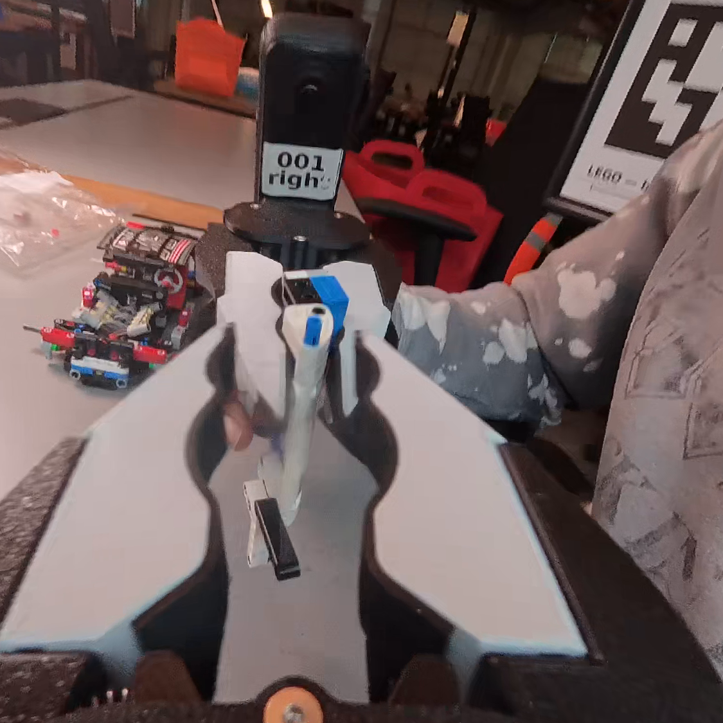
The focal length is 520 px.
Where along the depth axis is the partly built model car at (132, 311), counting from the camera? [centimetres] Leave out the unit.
39.4
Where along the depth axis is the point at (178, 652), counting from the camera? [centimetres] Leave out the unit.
6.6
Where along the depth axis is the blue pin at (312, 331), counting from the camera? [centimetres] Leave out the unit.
15.8
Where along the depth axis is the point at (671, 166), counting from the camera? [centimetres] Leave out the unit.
36.9
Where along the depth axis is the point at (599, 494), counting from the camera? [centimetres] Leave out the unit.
28.9
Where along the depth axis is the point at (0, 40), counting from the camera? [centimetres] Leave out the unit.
324.5
